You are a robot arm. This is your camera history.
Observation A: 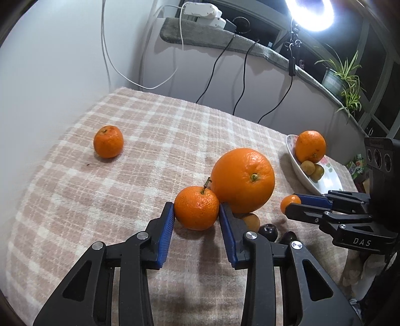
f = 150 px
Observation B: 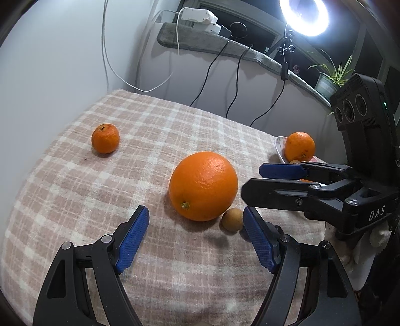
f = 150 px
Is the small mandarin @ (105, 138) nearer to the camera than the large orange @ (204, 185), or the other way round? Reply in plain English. The large orange.
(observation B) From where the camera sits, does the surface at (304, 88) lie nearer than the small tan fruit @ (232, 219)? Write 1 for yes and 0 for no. 0
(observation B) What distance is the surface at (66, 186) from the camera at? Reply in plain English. I'd say 12.1 cm.
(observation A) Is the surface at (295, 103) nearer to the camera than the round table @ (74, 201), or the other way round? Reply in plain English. Should be the round table @ (74, 201).
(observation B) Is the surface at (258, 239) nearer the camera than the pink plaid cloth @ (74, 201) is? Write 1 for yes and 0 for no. 1
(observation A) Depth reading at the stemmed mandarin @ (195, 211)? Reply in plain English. 10.7 cm.
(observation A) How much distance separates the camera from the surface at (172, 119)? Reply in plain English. About 24.9 cm from the camera.
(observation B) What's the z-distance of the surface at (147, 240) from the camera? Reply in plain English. Depth: 12.1 cm.
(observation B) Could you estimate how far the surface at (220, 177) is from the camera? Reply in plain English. It's roughly 12.6 cm from the lens.
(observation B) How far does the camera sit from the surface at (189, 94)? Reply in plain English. Looks like 48.0 cm.
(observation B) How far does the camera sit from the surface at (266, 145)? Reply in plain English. Its depth is about 32.4 cm.
